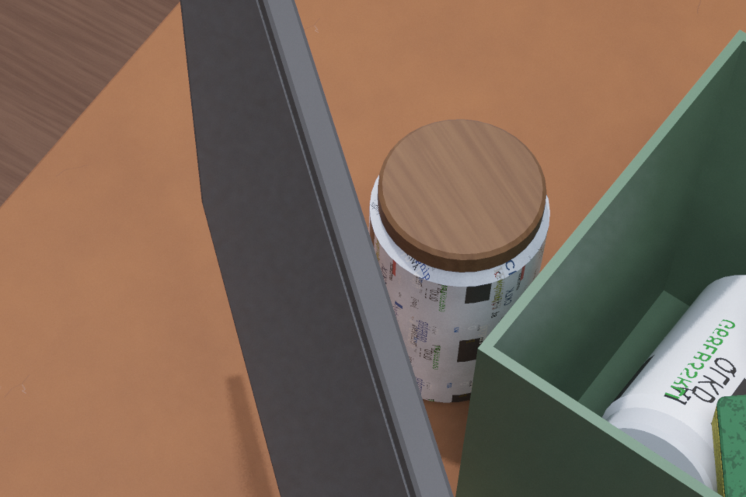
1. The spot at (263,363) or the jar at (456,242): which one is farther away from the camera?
the jar at (456,242)
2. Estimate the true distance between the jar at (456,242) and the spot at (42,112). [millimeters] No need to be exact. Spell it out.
one thousand three hundred seventy-four millimetres
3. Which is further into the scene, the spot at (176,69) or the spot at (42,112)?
the spot at (42,112)
